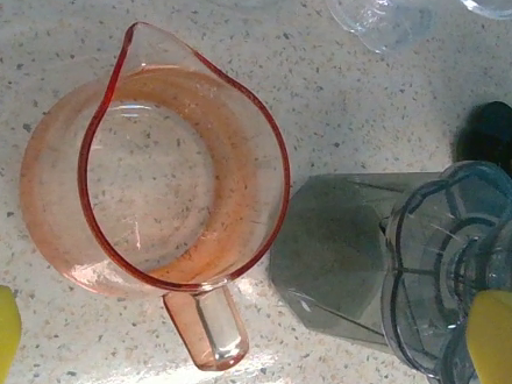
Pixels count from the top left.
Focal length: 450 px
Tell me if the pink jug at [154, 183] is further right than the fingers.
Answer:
no
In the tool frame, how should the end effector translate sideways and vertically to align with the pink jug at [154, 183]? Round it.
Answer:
The gripper should go 4 cm left and 5 cm down.
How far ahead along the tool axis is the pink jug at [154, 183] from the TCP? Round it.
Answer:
Close to 13 cm.
